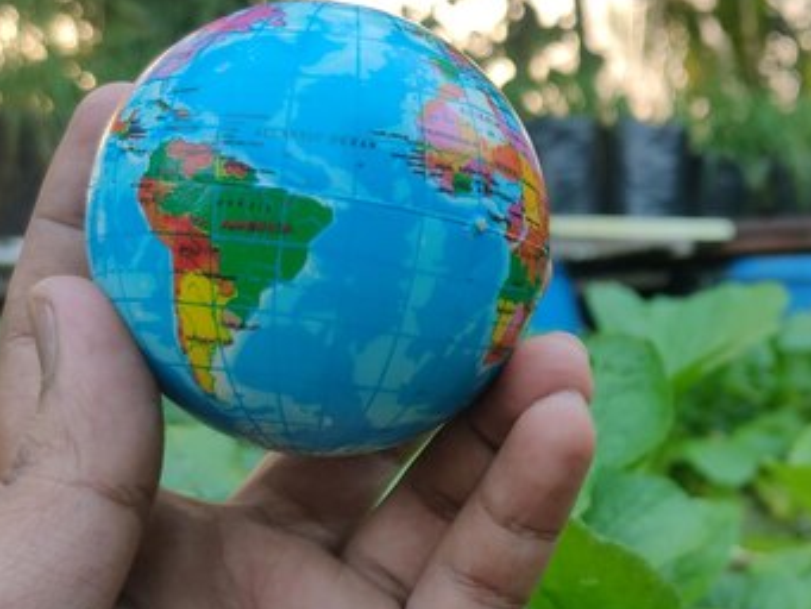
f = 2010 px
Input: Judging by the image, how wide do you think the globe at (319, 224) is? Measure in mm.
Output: Just about 72 millimeters.
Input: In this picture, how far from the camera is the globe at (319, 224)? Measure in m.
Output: 0.309 meters from the camera.
